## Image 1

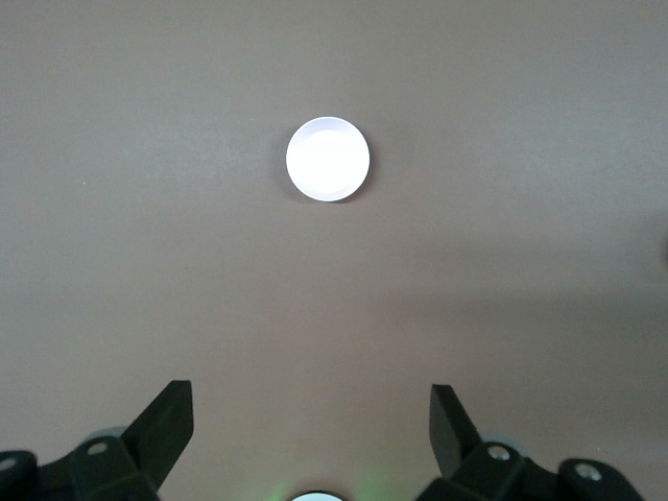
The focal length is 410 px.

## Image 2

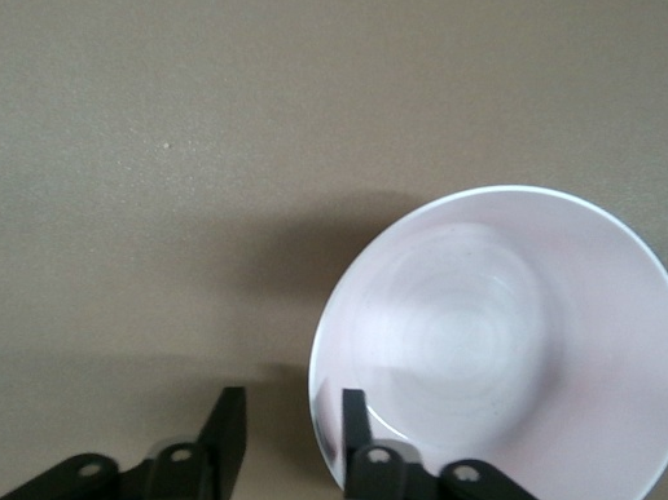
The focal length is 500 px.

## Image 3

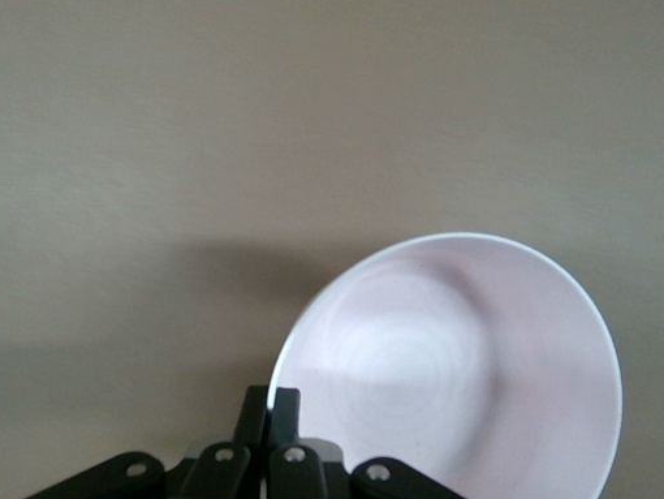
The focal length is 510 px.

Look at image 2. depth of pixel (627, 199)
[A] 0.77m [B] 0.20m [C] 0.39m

[B] 0.20m

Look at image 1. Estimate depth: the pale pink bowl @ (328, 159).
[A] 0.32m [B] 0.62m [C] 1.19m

[B] 0.62m

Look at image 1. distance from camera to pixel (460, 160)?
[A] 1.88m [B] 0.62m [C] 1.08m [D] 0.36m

[B] 0.62m

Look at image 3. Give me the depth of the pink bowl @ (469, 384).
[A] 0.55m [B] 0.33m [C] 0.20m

[C] 0.20m

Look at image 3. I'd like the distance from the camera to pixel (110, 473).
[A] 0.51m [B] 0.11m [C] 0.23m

[B] 0.11m

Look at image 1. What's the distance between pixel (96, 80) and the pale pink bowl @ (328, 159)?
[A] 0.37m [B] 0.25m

[A] 0.37m

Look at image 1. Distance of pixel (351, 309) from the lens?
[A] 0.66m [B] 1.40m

[A] 0.66m

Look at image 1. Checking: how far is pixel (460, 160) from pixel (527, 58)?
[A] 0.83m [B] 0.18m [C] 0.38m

[B] 0.18m

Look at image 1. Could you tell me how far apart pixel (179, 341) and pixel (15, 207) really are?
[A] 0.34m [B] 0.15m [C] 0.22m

[A] 0.34m

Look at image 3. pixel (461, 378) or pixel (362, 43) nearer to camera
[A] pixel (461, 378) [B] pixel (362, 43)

[A] pixel (461, 378)

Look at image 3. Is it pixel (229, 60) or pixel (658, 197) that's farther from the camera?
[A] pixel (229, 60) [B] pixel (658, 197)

[B] pixel (658, 197)

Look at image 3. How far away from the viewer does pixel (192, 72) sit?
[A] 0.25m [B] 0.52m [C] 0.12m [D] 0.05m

[A] 0.25m

